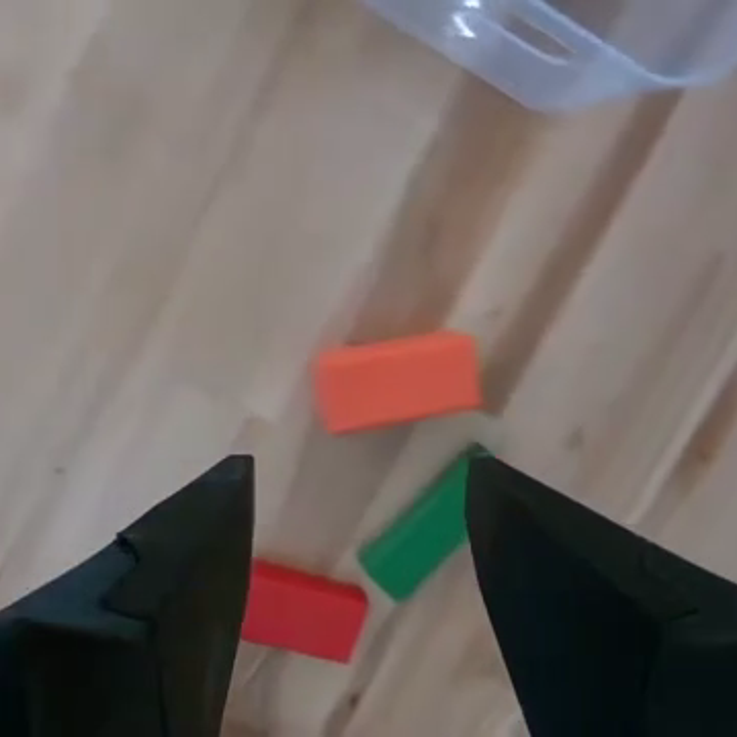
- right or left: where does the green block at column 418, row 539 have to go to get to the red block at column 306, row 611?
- left
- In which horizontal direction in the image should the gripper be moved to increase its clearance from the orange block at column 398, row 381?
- left
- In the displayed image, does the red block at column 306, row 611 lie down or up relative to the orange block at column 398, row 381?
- down
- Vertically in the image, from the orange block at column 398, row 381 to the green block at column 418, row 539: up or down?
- down
